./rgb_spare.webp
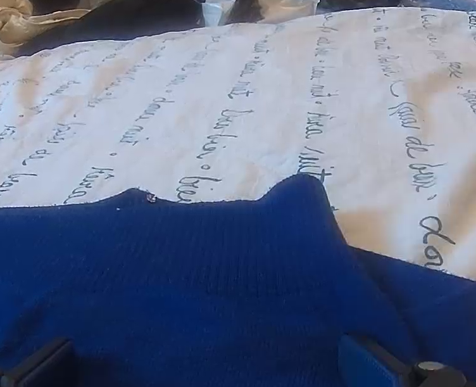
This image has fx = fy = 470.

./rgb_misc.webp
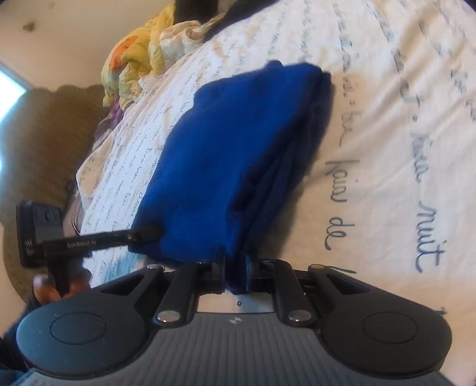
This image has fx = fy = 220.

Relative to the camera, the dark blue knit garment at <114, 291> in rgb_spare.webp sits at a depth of 0.158 m.
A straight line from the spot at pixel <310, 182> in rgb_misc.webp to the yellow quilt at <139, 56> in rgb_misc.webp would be 1.025 m long.
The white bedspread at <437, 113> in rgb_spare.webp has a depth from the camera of 0.330 m.
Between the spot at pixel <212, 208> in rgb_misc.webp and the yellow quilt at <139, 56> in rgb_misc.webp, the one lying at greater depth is the yellow quilt at <139, 56> in rgb_misc.webp.
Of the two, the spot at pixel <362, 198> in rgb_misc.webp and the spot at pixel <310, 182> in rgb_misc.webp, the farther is the spot at pixel <310, 182> in rgb_misc.webp.
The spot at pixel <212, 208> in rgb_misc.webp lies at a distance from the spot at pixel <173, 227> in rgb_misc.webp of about 0.062 m.
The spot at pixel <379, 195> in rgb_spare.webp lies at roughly 0.246 m from the camera.
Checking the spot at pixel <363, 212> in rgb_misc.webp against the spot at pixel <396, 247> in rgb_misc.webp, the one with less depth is the spot at pixel <396, 247> in rgb_misc.webp.
